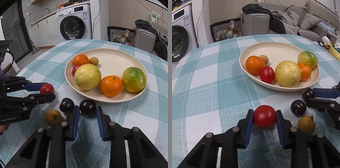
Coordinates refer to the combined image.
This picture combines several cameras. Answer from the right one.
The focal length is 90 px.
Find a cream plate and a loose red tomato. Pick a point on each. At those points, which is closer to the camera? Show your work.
Cream plate: at (281, 49), depth ≈ 26.2 cm
Loose red tomato: at (265, 118), depth ≈ 10.2 cm
Compare the depths: 10.2 < 26.2
Closer: loose red tomato
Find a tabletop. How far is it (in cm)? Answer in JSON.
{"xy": [199, 91], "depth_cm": 15.4}
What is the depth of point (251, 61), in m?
0.16
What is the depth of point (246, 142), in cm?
6.8
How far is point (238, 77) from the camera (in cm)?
18.5
